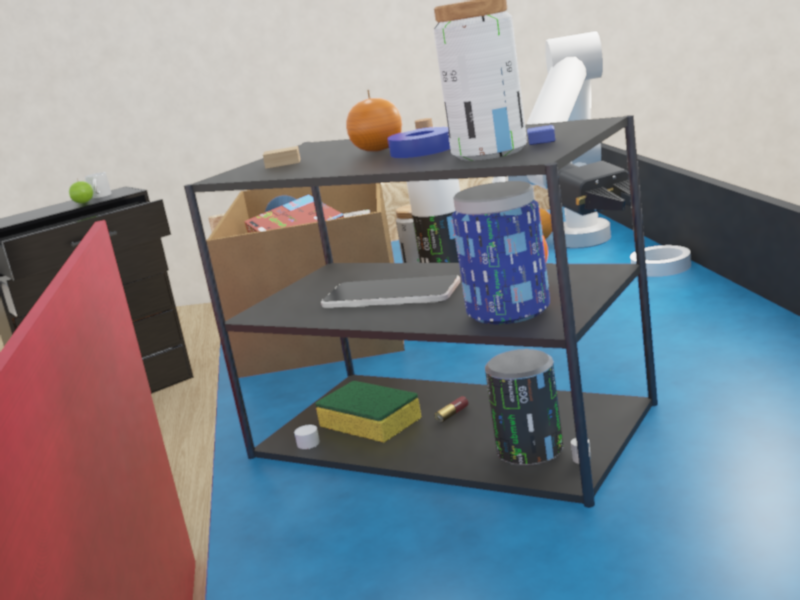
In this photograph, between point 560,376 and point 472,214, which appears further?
point 560,376

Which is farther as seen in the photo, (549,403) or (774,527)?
(549,403)

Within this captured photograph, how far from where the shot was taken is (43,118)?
4186 millimetres

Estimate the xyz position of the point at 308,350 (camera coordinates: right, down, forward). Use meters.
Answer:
(-0.140, 0.077, 1.419)

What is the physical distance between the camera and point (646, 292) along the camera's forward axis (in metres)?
1.070

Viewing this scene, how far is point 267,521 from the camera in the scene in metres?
1.005

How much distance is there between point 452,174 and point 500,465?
336mm

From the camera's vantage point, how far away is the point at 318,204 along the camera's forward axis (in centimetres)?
126.1

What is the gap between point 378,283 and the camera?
113.0 cm

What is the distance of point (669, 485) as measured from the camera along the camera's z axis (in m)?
0.943

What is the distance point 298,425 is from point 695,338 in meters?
0.558

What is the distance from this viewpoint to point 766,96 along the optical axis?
3.716m

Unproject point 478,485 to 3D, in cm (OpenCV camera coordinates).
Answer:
(8.4, 19.9, 99.6)

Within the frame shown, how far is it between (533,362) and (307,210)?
601 millimetres

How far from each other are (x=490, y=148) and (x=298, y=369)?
2.082 ft

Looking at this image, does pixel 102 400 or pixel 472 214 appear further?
pixel 102 400

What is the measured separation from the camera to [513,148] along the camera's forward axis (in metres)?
0.899
